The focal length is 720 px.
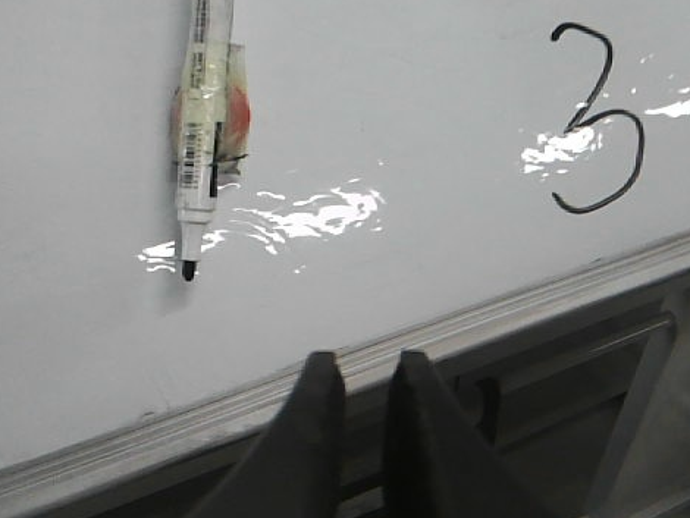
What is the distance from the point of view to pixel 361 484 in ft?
1.385

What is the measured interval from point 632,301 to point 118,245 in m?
0.239

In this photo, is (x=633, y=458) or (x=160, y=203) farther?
(x=633, y=458)

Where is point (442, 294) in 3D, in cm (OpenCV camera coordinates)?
(4.4, 1.6, 32.4)

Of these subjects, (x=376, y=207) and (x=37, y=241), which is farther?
(x=376, y=207)

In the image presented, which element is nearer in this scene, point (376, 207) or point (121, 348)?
point (121, 348)

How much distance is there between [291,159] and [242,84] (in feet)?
0.123

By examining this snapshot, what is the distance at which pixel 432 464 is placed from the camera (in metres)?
0.083

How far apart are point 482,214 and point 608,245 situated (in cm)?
7.1

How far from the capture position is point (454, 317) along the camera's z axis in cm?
32.7

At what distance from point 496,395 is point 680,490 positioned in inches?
12.97

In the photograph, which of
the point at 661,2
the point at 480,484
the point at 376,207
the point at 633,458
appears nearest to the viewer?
the point at 480,484

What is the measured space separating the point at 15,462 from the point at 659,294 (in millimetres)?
293

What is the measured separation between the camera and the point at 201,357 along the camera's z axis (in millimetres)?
292

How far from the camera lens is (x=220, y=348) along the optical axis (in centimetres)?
29.4

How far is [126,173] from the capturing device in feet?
0.909

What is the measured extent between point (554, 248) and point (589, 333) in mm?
46

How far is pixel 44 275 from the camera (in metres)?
0.271

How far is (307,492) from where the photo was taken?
0.077m

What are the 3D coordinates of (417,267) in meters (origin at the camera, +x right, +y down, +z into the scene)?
(0.032, 0.004, 0.319)

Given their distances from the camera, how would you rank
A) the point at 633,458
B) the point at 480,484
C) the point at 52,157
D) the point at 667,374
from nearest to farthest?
the point at 480,484 < the point at 52,157 < the point at 667,374 < the point at 633,458

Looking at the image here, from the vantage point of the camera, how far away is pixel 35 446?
0.275m

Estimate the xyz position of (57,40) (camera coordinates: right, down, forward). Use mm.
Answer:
(-105, -81, 266)
